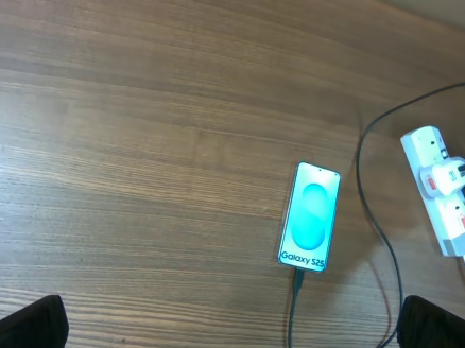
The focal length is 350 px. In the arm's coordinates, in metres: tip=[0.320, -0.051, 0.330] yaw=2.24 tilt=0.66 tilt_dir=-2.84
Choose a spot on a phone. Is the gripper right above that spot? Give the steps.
Phone: at (309, 216)
Going straight down, the gripper lands at: (160, 259)
Offset right in the image ≈ 0.201 m
Offset up in the image ≈ 0.058 m
Image right, in the arm's axes = (cos(yaw), sin(yaw)) = (cos(2.24), sin(2.24)) = (-0.620, 0.784)
Image up, in the arm's axes = (-sin(yaw), cos(yaw)) = (-0.784, -0.620)
Move = offset right × image right + offset up × image up = 0.201 × (-0.620, 0.784) + 0.058 × (-0.784, -0.620) = (-0.170, 0.122) m
New position = tip + move = (0.320, -0.051) + (-0.170, 0.122) = (0.150, 0.071) m
Length of the move = √((-0.170)² + 0.122²) = 0.209 m
Lined up (within 0.02 m)? 0.209 ≥ 0.02, so no
